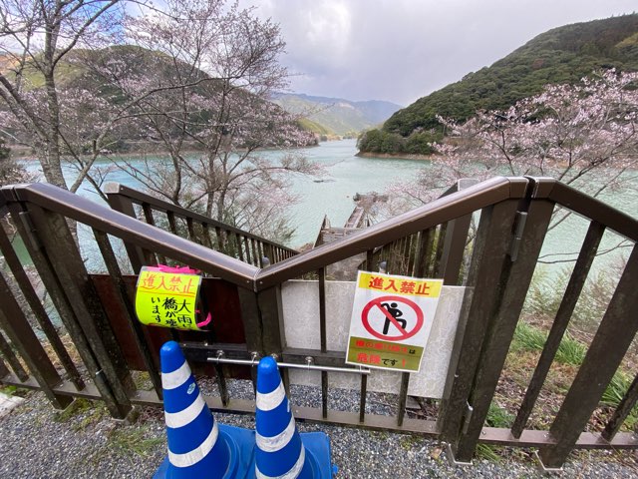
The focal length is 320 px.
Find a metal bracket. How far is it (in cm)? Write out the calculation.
Pixel: (290, 365)
Opposite edges: (208, 357), (370, 371)
Size in pixels = sqrt((370 - 208)^2 + (371 - 357)^2) = 163 px
Real size: about 66.5 cm
Distance from the camera = focal length * real size / size in pixels = 320 * 66.5 / 163 = 130.6 cm
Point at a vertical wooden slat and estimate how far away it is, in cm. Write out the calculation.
Pixel: (504, 323)
Opposite edges: (461, 459), (542, 200)
Size in pixels = sqrt((542 - 461)^2 + (459 - 200)^2) = 271 px
Real size: about 94.4 cm
Distance from the camera = focal length * real size / size in pixels = 320 * 94.4 / 271 = 111.5 cm
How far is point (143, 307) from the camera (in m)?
1.151
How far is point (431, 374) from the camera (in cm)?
127.4
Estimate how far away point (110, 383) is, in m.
1.431
